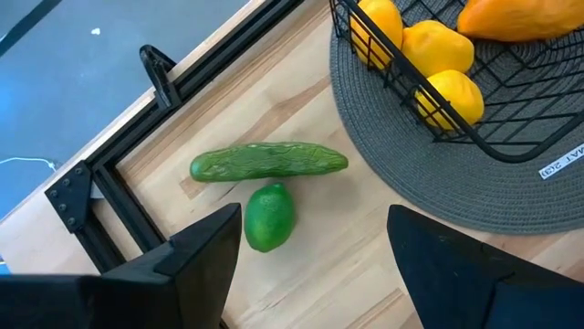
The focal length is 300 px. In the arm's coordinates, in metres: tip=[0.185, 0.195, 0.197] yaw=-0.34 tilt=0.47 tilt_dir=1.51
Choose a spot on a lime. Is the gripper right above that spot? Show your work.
Lime: at (270, 213)
Going straight down, the gripper lands at: (331, 205)
Error right in the picture: about -0.057 m
Error up in the picture: about -0.006 m
Picture right, in the arm's axes = (cos(yaw), sin(yaw)) = (cos(-0.34), sin(-0.34)) = (0.943, -0.333)
Picture up, in the arm's axes = (-sin(yaw), cos(yaw)) = (0.333, 0.943)
Move = error right * picture right + error up * picture up = -0.057 * (0.943, -0.333) + (-0.006) * (0.333, 0.943) = (-0.056, 0.013) m
Goal = tip + move = (0.185, 0.195) + (-0.056, 0.013) = (0.129, 0.208) m
Distance to move = sqrt((-0.056)^2 + 0.013^2) = 0.057 m
Lined up (within 0.02 m)? 0.057 >= 0.02, so no
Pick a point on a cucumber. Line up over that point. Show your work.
Cucumber: at (258, 160)
Going straight down, the gripper lands at: (331, 205)
Error right in the picture: about -0.071 m
Error up in the picture: about 0.045 m
Picture right, in the arm's axes = (cos(yaw), sin(yaw)) = (cos(-0.34), sin(-0.34)) = (0.943, -0.333)
Picture up, in the arm's axes = (-sin(yaw), cos(yaw)) = (0.333, 0.943)
Move = error right * picture right + error up * picture up = -0.071 * (0.943, -0.333) + 0.045 * (0.333, 0.943) = (-0.052, 0.066) m
Goal = tip + move = (0.185, 0.195) + (-0.052, 0.066) = (0.133, 0.261) m
Distance to move = sqrt((-0.052)^2 + 0.066^2) = 0.084 m
Already lined up (within 0.02 m)? 0.084 >= 0.02, so no
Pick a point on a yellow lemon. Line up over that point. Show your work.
Yellow lemon: at (439, 49)
Going straight down, the gripper lands at: (331, 205)
Error right in the picture: about 0.101 m
Error up in the picture: about 0.143 m
Picture right, in the arm's axes = (cos(yaw), sin(yaw)) = (cos(-0.34), sin(-0.34)) = (0.943, -0.333)
Picture up, in the arm's axes = (-sin(yaw), cos(yaw)) = (0.333, 0.943)
Move = error right * picture right + error up * picture up = 0.101 * (0.943, -0.333) + 0.143 * (0.333, 0.943) = (0.143, 0.101) m
Goal = tip + move = (0.185, 0.195) + (0.143, 0.101) = (0.328, 0.296) m
Distance to move = sqrt(0.143^2 + 0.101^2) = 0.175 m
Already lined up (within 0.02 m)? 0.175 >= 0.02, so no
